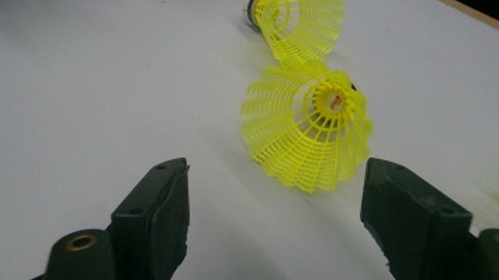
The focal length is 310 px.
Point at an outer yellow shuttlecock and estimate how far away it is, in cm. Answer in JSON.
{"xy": [307, 132], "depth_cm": 18.0}
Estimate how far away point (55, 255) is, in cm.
6.0
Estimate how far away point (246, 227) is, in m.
0.141
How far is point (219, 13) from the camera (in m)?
0.266
